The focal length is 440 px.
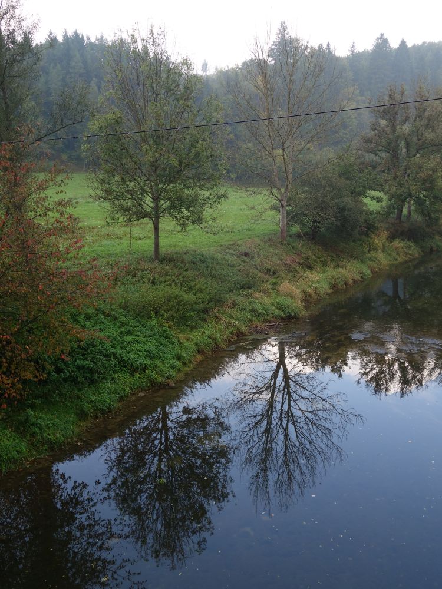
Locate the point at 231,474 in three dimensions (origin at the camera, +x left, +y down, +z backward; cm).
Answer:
(-21, 352, -867)

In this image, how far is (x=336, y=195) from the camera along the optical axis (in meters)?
25.0

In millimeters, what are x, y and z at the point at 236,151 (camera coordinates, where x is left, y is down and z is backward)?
(-935, -8552, -26578)

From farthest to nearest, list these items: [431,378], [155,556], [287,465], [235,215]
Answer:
[235,215] → [431,378] → [287,465] → [155,556]

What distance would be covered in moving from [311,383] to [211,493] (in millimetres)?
5466

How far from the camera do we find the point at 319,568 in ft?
20.9

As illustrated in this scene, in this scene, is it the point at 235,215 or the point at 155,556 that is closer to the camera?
the point at 155,556

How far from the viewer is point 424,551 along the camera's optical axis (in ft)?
21.8

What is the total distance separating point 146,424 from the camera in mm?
10422

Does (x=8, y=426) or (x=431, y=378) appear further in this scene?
(x=431, y=378)

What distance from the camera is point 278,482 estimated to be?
844cm

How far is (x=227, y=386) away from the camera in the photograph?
12594mm

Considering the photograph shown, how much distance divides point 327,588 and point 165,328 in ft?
29.8

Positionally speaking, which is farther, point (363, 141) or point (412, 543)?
point (363, 141)

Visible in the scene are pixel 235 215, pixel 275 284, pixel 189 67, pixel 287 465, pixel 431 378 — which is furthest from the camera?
pixel 235 215

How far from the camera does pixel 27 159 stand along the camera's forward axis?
16.9 m

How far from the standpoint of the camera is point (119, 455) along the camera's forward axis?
9188mm

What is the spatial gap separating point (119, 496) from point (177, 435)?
2.22 metres

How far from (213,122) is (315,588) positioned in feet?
49.7

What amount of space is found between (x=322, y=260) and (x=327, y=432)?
1589 cm

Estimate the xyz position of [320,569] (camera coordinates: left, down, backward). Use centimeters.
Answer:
(-143, 393, -636)

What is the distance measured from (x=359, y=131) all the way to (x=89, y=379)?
57.4 m

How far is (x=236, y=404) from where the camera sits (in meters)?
11.5
